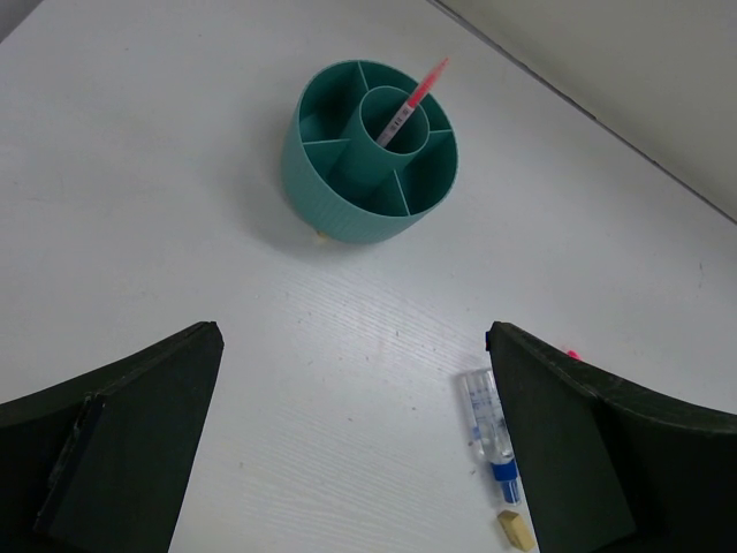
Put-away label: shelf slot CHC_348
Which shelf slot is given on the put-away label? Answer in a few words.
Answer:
Shelf slot CHC_348
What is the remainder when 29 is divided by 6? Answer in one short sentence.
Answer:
The remainder is 5.
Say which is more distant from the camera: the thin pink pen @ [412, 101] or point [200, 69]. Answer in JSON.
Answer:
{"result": "point [200, 69]"}
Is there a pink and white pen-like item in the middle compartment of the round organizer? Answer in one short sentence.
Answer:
Yes, a pink and white pen-like item is in the middle compartment.
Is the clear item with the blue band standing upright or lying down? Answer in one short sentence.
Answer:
It is lying down on the white surface.
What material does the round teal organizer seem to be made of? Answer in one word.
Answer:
Plastic
